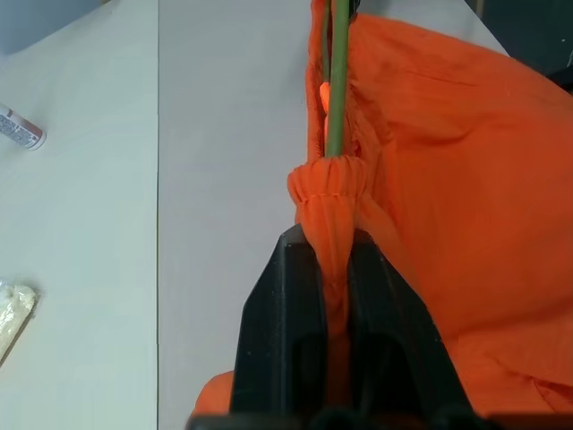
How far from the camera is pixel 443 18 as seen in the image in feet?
1.163

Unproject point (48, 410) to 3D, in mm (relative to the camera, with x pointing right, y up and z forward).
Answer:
(-221, -184, 325)

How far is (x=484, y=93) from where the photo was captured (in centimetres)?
26.8

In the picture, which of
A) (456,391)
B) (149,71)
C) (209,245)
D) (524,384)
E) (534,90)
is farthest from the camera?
(149,71)

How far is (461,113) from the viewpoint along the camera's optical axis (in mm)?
267

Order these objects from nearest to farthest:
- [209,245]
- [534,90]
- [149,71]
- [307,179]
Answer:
[307,179]
[534,90]
[209,245]
[149,71]

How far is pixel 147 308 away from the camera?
334 mm

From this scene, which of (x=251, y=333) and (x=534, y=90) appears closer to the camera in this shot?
(x=251, y=333)

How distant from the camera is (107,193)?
0.430 meters

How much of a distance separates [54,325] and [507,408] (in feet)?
1.332

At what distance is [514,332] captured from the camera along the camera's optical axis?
0.647 ft

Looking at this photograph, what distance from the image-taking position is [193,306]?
31.7 cm

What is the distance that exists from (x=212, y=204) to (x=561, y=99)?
11.90 inches

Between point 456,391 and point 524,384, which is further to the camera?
point 524,384

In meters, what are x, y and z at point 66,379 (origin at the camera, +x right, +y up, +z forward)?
(-0.210, -0.158, 0.333)

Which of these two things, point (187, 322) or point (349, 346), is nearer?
point (349, 346)

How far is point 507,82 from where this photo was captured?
26.6cm

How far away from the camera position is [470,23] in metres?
0.339

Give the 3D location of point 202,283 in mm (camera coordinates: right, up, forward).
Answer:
(-76, -63, 324)

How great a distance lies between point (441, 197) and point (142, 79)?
0.456 metres

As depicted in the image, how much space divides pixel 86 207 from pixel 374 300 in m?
0.454

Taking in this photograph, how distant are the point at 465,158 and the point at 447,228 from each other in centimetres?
5.8

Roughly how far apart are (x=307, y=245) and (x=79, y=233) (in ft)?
1.393
